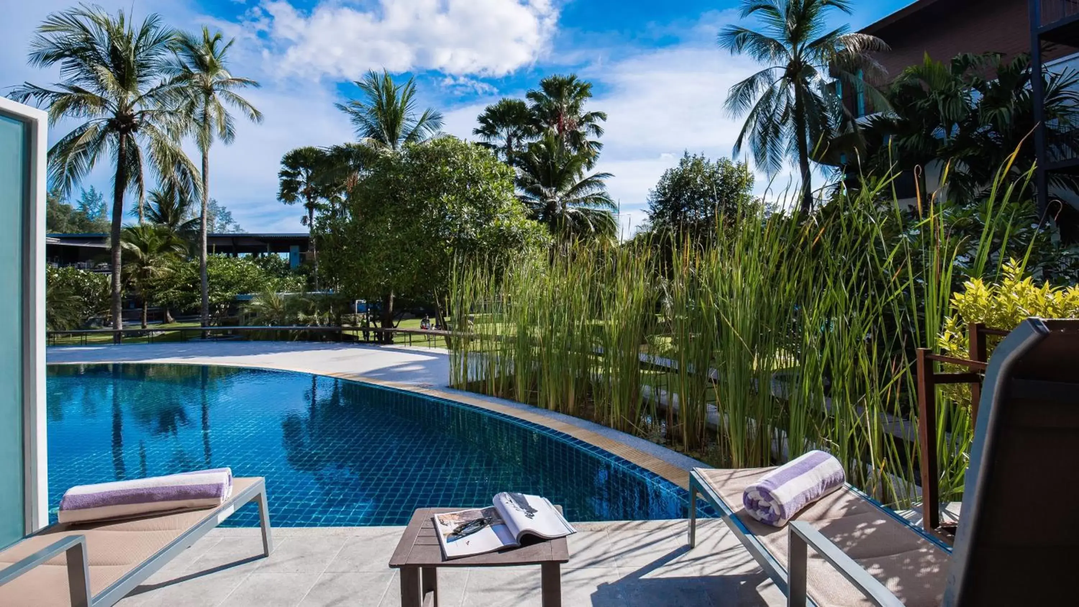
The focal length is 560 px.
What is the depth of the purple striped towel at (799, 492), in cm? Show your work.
Edge pixels: (749, 515), (837, 459)
Real span: about 36.9 cm
Span in pixels = sqrt((837 - 749)^2 + (515 - 459)^2) = 104 px
Distance = focal length * real span / span in pixels = 560 * 36.9 / 104 = 198.7 cm
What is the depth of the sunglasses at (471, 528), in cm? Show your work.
Edge pixels: (447, 537), (491, 520)
Real span: about 14.9 cm
Span in pixels = sqrt((491 - 447)^2 + (537 - 520)^2) = 47 px
Distance = focal length * real span / span in pixels = 560 * 14.9 / 47 = 177.5 cm
